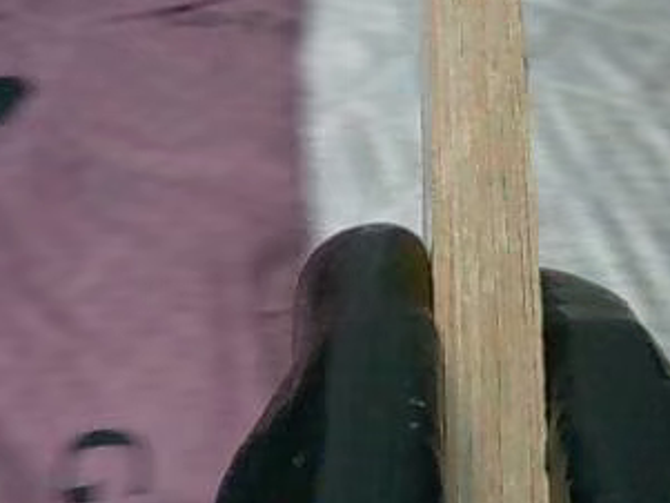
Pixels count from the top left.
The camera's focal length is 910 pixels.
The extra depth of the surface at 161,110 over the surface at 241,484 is 58.7 centimeters.
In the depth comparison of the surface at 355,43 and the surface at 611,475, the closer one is the surface at 611,475.
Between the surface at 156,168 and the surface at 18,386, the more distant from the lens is the surface at 156,168.
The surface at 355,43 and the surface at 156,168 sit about 21.6 centimeters from each other.
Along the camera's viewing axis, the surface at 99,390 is 48.9 centimeters out.
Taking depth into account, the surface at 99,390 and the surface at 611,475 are 45.2 centimeters apart.
